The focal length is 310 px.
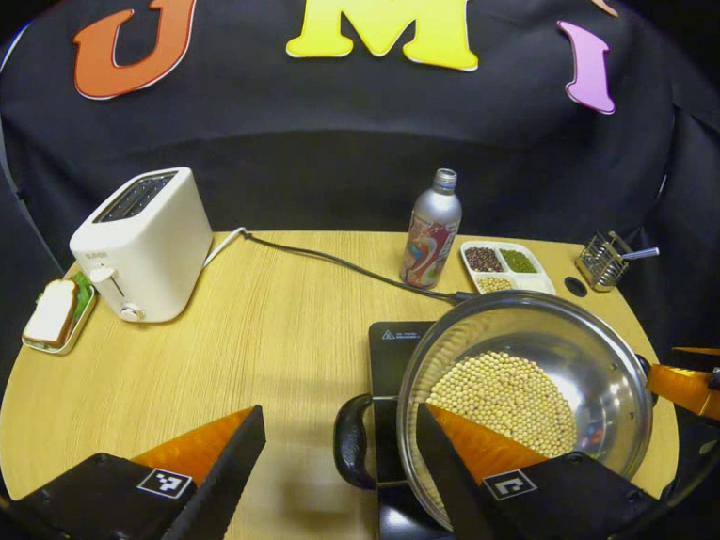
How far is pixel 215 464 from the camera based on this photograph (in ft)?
0.257

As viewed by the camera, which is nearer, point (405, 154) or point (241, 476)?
point (241, 476)

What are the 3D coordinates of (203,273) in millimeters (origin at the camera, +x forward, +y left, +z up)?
(353, 202, -2)

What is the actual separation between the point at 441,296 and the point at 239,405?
0.258 meters

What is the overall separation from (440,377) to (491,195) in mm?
431

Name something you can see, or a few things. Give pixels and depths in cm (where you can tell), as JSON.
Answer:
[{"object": "black cooktop", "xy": [407, 526]}, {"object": "pot", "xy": [577, 358], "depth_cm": 23.2}, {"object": "bare table", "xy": [276, 319], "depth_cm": 30.7}, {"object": "white toaster", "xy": [143, 240], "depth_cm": 22.3}, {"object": "white divided dish", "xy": [506, 265], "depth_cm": 38.5}, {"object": "bottle", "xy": [431, 230], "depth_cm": 29.1}]

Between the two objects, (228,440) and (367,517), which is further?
(367,517)

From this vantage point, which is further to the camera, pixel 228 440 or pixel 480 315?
pixel 480 315

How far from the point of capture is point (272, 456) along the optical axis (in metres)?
0.194

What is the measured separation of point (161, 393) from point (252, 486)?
133 millimetres

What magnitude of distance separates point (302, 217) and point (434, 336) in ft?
1.275

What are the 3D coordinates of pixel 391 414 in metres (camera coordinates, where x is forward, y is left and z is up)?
(0.195, -0.024, -0.119)

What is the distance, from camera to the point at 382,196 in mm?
517

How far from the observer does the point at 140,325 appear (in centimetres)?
27.7

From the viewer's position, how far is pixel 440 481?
0.094m

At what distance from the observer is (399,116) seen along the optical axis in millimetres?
419

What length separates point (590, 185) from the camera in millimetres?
508

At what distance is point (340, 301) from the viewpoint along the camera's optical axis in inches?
13.20
